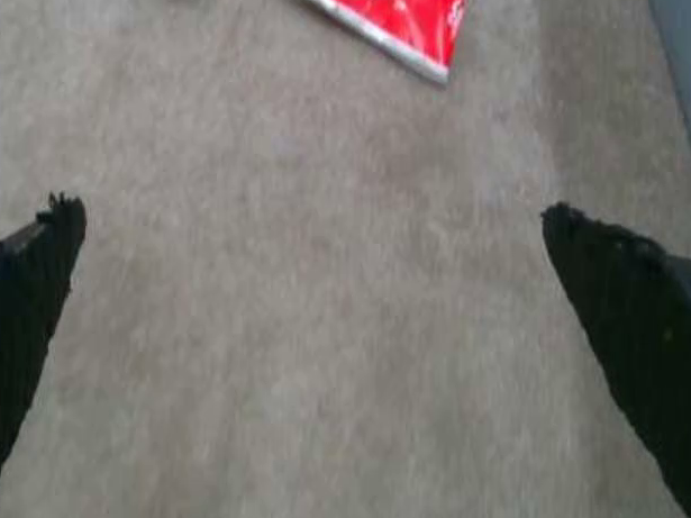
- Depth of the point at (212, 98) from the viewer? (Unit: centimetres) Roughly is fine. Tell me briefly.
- The point at (212, 98) is at a depth of 41 centimetres.
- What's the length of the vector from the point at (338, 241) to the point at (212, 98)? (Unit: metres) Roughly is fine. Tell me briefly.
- The straight-line distance between the point at (338, 241) and the point at (212, 98) is 0.13 metres.
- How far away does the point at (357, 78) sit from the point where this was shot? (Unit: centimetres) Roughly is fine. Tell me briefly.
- The depth of the point at (357, 78) is 46 centimetres.
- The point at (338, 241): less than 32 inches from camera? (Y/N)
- Y
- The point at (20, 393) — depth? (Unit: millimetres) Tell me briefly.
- From the lens, the point at (20, 393) is about 89 millimetres away.
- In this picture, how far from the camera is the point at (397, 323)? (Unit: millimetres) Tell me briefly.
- The z-distance from the camera to the point at (397, 323) is 348 millimetres.
